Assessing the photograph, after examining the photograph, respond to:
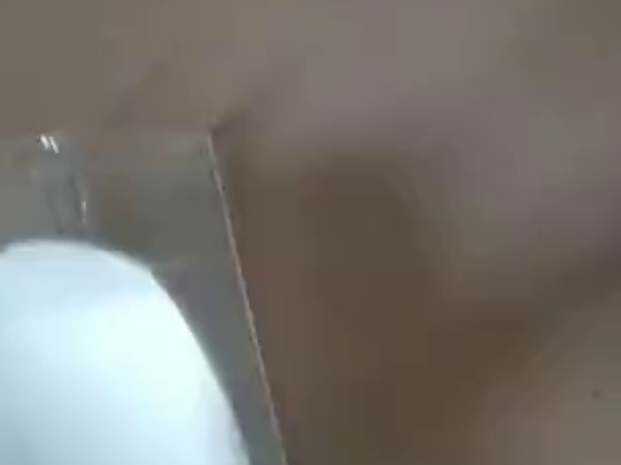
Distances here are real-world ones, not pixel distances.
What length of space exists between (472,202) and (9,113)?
0.169 metres

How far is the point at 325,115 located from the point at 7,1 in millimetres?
123

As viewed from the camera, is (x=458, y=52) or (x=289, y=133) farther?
(x=289, y=133)

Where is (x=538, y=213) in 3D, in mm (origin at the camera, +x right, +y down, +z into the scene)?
(70, -6, 238)

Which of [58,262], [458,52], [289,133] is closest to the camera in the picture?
[58,262]

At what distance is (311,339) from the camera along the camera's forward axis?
26.8 centimetres

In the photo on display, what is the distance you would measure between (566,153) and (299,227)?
0.293 feet

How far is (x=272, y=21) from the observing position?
0.260 m

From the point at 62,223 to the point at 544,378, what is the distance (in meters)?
0.176

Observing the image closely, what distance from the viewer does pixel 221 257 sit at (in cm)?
27.5

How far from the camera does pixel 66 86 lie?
28.8cm

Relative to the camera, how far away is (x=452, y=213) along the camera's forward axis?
247 mm

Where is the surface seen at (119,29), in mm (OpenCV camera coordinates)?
(-63, -68, 279)

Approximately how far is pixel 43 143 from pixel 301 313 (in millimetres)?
110

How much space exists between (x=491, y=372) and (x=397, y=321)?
0.035 metres

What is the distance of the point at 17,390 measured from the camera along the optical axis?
23.3cm

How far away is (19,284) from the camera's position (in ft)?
0.726

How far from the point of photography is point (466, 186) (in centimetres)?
24.4

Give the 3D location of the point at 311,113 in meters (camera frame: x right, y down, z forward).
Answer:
(0.001, -0.038, 0.259)

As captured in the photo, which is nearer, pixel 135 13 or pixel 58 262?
pixel 58 262

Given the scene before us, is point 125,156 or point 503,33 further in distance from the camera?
point 125,156

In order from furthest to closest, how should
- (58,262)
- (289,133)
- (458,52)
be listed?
(289,133) > (458,52) > (58,262)

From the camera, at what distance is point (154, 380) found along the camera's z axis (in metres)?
0.222
